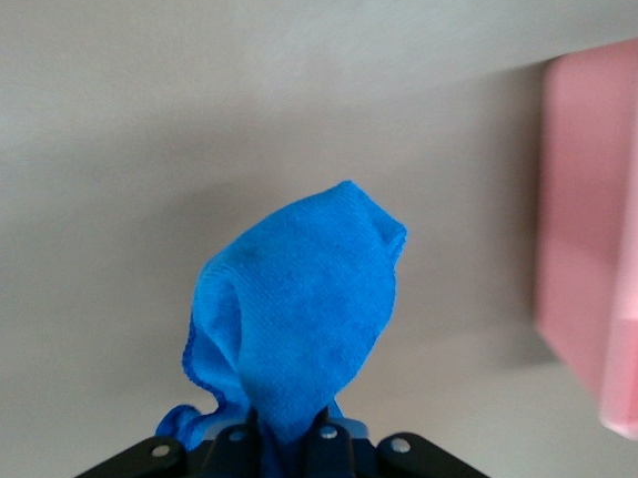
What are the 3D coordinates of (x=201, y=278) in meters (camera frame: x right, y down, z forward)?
(-0.038, 0.013, 0.137)

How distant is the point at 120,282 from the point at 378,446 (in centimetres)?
25.9

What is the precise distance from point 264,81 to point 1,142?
17.3cm

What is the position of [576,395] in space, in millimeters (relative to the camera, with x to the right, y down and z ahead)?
(231, 141, 379)

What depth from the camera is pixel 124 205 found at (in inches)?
11.56

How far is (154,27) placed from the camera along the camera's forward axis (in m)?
0.257

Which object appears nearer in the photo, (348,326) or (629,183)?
(348,326)

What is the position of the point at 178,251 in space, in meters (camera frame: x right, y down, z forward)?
(-0.101, 0.009, 0.307)

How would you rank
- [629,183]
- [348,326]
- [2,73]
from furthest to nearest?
[2,73] → [629,183] → [348,326]

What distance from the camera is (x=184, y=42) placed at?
261 millimetres

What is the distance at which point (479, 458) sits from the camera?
40.0 centimetres

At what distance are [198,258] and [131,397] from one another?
138 millimetres

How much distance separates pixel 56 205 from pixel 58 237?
0.077ft

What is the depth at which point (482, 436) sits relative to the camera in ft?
1.278

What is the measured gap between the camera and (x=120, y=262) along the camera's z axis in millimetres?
307

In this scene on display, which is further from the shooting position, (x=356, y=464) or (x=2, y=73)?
(x=2, y=73)

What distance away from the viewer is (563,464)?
40.9 centimetres

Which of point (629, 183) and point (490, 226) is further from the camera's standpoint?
point (490, 226)

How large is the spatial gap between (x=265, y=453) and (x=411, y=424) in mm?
293

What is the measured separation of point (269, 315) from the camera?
12.4 centimetres

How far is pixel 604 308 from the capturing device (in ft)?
0.832

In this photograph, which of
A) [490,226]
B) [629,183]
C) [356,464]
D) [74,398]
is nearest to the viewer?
[356,464]

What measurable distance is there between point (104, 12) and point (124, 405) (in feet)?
0.952
